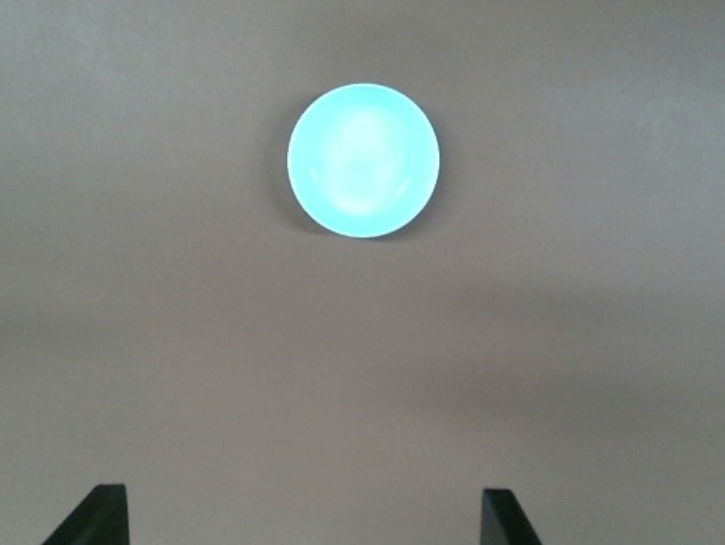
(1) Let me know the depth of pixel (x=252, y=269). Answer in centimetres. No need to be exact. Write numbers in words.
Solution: Fifty-three centimetres.
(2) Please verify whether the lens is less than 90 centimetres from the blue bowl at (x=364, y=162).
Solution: Yes.
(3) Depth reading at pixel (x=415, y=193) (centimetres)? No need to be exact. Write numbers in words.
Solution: Fifty centimetres.
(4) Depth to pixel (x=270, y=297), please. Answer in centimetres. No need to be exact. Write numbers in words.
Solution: Fifty-four centimetres.
